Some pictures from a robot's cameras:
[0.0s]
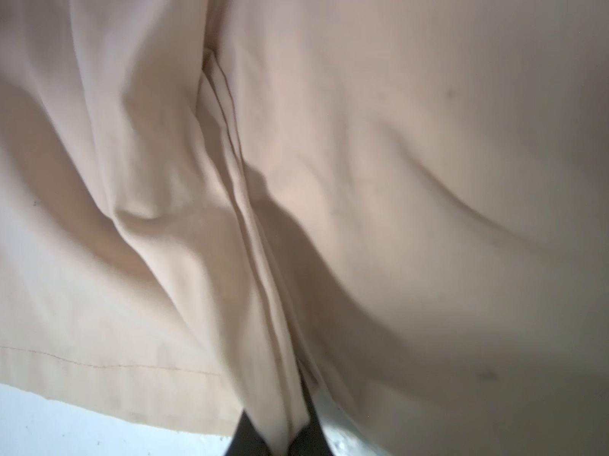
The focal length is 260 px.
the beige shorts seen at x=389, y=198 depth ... 9.6cm
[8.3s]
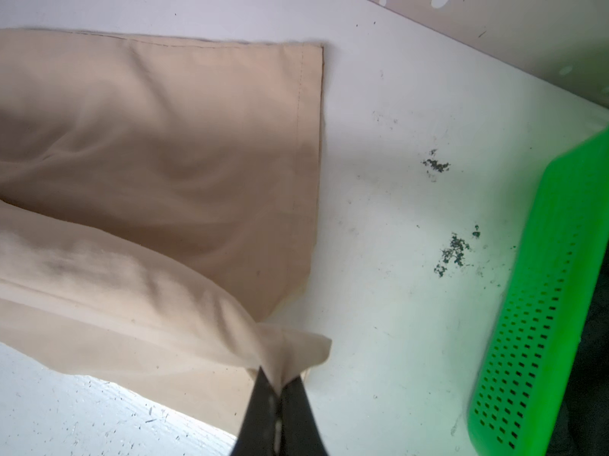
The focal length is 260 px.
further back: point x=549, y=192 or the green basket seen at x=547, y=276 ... point x=549, y=192
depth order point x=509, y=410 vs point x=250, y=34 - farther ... point x=250, y=34
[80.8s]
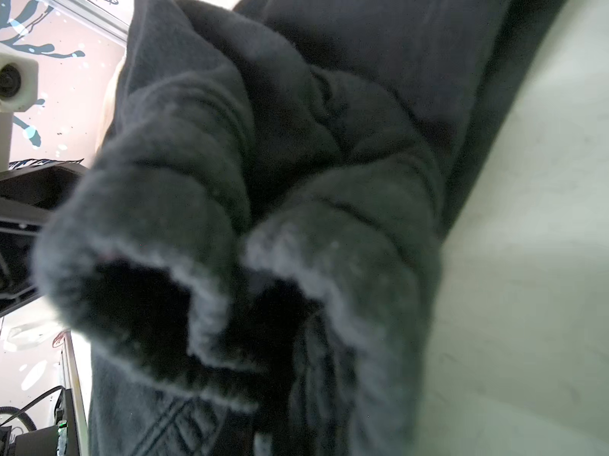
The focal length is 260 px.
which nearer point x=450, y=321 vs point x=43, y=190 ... point x=450, y=321
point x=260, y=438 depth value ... 6.2cm
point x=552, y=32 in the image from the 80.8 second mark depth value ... 6.9cm
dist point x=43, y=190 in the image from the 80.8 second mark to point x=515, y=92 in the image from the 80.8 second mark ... 26.3cm
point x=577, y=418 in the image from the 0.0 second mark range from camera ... 9.5cm
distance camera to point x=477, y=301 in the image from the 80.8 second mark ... 7.6cm
